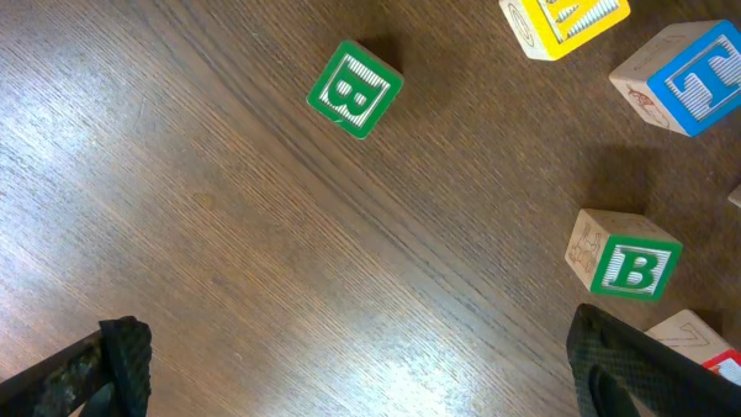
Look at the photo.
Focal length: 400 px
What's the left-right separation from the fingertips to the wooden cube near (624, 252) (m)? Leave out the unit. Positive means right. Answer: 0.121
What's the left-right separation from the fingertips to the wooden block near (676, 79) (m)? Leave out the unit. Positive means right. Answer: 0.122
How far ahead of your fingertips is the wooden cube near (624, 252), counting only the way the gripper faces (m)? Leave out the unit. Answer: 0.073
What is the depth gap between the gripper fingertips and the wooden block near (676, 79), along the approach direction only (m)? Leave out the unit. Answer: 0.080
